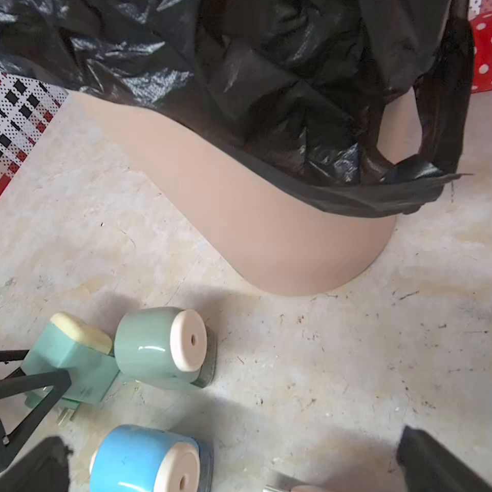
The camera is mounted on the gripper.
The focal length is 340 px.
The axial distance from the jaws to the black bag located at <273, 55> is 4 in.
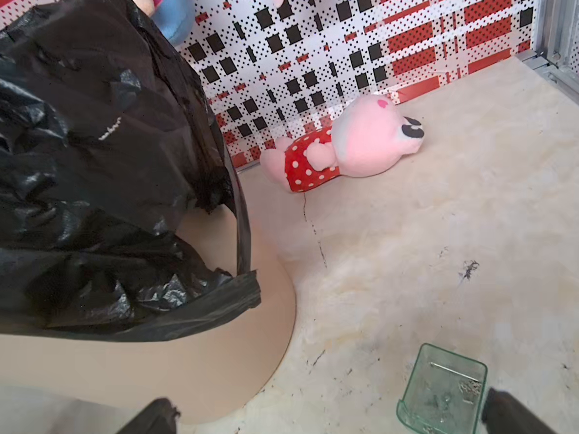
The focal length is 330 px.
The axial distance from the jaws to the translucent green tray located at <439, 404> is 5 in.
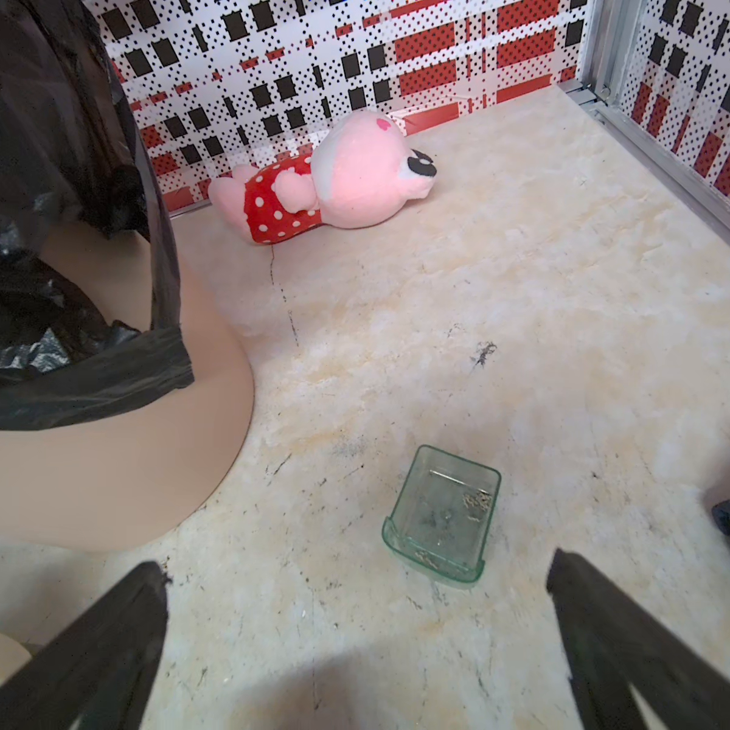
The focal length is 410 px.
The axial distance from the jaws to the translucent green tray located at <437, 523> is 5 in.
